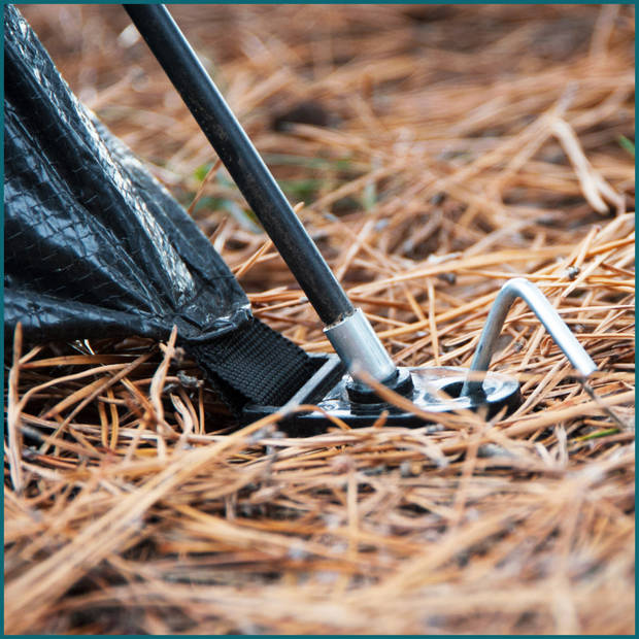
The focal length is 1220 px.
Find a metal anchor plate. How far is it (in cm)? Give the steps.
Position in the image: (421, 397)
Endpoints: (243, 419), (517, 387)
Apparent size = √((517 − 243)² + (419 − 387)²) = 276 px
Real size ≈ 8.9 cm
Depth = focal length × real size ÷ apparent size = 1220 × 8.9 ÷ 276 = 39.3 cm
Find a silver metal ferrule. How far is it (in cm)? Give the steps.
Position in the image: (360, 346)
Endpoints: (337, 322), (389, 377)
Apparent size = √((389 − 337)² + (377 − 322)²) = 76 px
Real size ≈ 2.5 cm
Depth = focal length × real size ÷ apparent size = 1220 × 2.5 ÷ 76 = 40.1 cm
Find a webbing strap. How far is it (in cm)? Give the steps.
Position in the image: (254, 365)
Endpoints: (186, 349), (311, 374)
Apparent size = √((311 − 186)² + (374 − 349)²) = 127 px
Real size ≈ 4.3 cm
Depth = focal length × real size ÷ apparent size = 1220 × 4.3 ÷ 127 = 41.3 cm
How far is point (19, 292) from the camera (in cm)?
38.9
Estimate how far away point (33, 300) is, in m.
0.389
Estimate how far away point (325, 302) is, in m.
0.397
